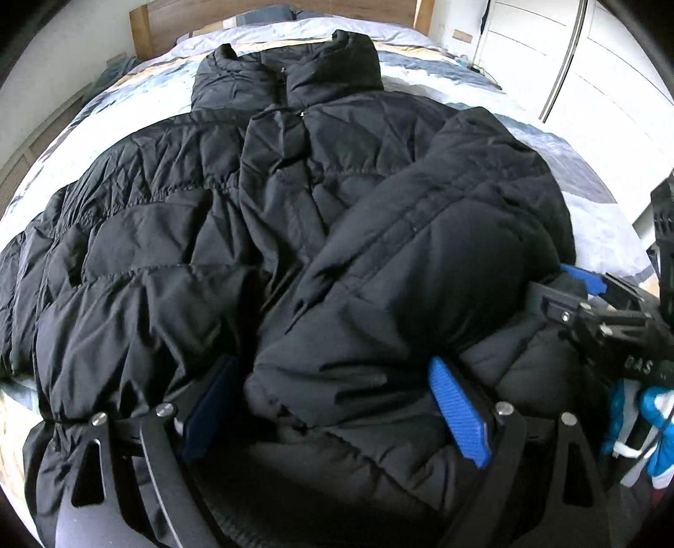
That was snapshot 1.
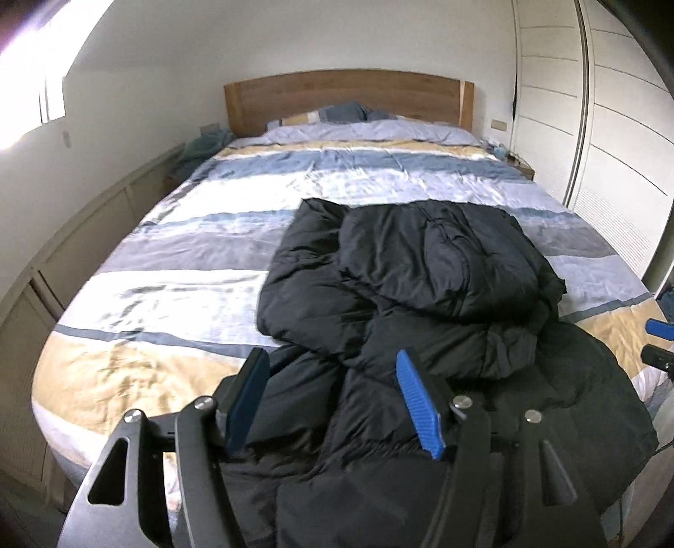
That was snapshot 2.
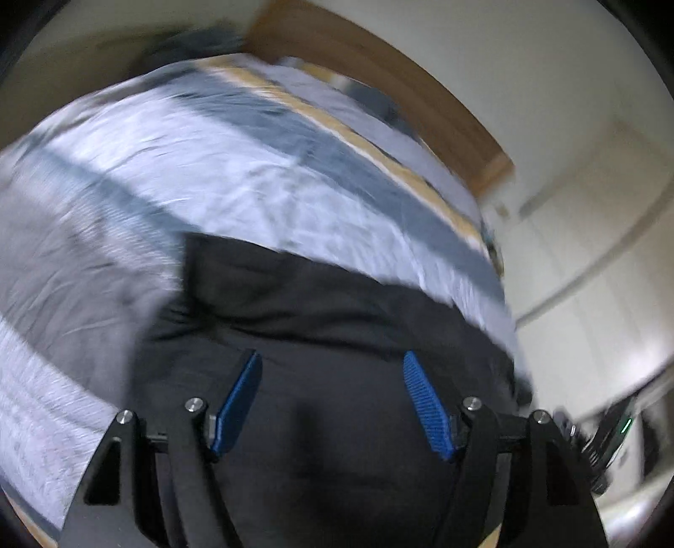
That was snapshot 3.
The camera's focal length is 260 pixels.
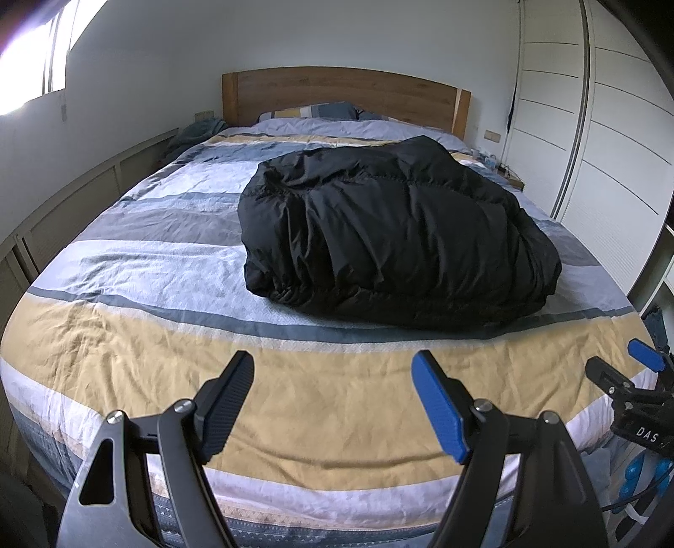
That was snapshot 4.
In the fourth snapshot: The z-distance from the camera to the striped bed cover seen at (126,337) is 0.27 m.
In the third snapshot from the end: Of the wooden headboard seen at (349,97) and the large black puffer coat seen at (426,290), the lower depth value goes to the large black puffer coat.
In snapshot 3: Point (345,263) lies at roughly 0.46 m from the camera.
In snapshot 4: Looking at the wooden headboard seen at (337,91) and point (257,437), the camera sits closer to point (257,437).
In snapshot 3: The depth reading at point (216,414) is 0.07 m.
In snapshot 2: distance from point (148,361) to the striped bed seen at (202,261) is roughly 0.24 m
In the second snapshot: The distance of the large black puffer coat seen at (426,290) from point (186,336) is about 0.34 m.
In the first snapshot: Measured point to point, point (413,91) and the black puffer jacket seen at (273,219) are 0.45 m apart.
